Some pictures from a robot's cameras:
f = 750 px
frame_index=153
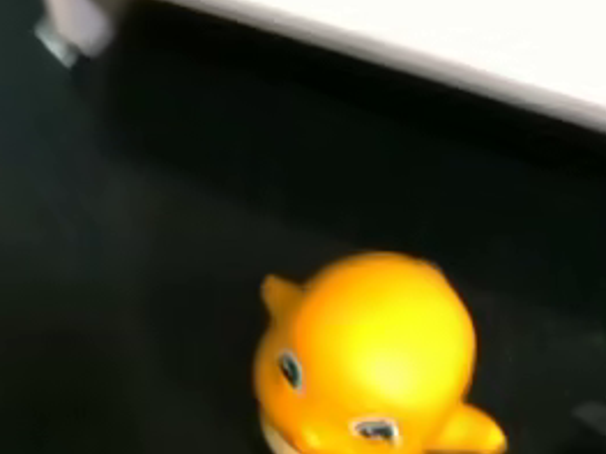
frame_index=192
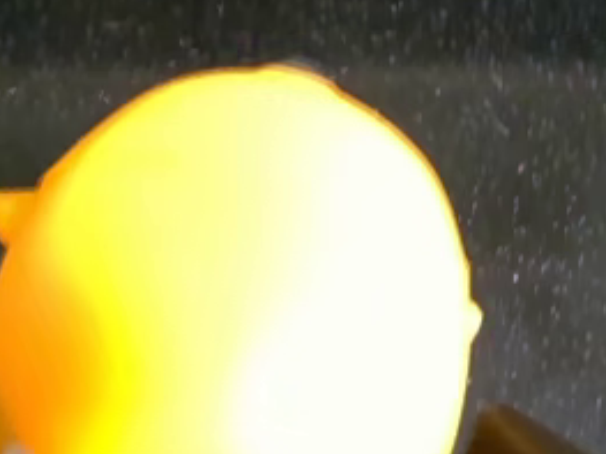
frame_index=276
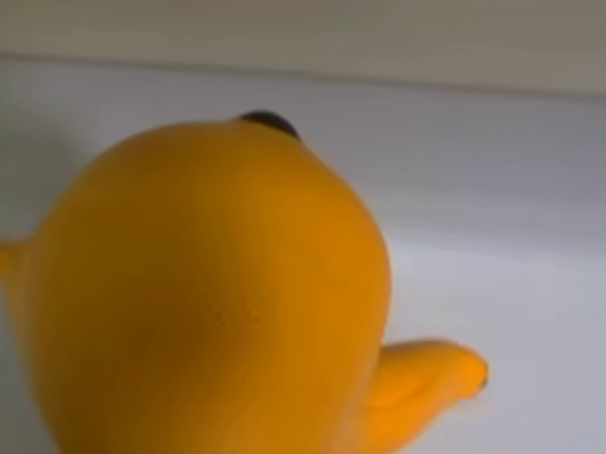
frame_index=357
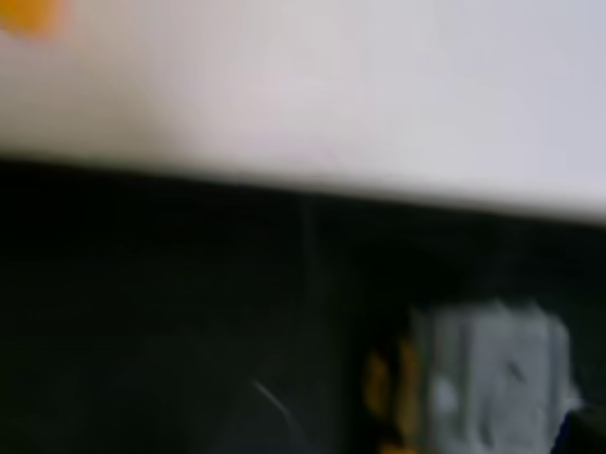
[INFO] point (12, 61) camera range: 0.22 metres
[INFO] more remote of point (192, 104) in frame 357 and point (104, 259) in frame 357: point (104, 259) in frame 357
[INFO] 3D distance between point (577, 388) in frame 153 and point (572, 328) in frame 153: 0.03 metres
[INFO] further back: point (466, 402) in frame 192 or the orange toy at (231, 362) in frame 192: point (466, 402) in frame 192
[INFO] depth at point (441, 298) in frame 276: 0.23 metres
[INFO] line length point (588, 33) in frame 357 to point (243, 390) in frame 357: 0.18 metres
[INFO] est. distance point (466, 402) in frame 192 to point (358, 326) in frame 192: 0.14 metres
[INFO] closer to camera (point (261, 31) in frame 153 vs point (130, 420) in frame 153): point (130, 420) in frame 153
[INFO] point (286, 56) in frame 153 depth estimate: 0.47 metres
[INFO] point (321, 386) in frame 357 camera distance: 0.31 metres
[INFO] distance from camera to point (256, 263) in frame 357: 0.32 metres
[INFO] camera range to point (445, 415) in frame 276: 0.21 metres
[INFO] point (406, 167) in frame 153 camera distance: 0.43 metres
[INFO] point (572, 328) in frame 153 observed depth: 0.38 metres
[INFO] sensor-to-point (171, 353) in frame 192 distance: 0.07 metres
